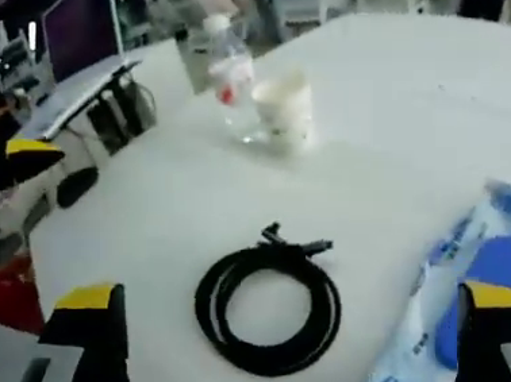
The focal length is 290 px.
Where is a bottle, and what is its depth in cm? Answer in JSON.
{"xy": [231, 64], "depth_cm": 33.0}
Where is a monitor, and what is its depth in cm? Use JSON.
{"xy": [81, 26], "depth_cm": 47.7}
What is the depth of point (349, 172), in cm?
29.8
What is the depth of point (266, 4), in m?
2.564
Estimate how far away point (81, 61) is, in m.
0.521
